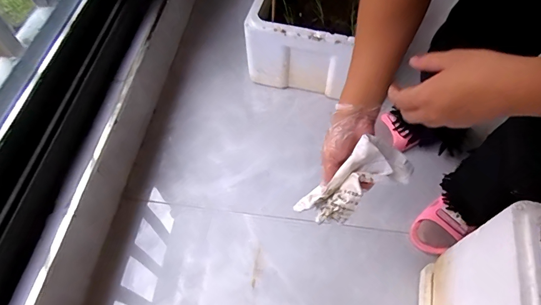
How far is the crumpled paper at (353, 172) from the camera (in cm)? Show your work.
Opposite edges: (393, 147), (319, 224)
Real size ≈ 14.5 cm
Apparent size = √((393 − 319)² + (224 − 147)²) = 107 px
Focal length ≈ 360 px
Depth = focal length × real size ÷ apparent size = 360 × 14.5 ÷ 107 = 48.8 cm
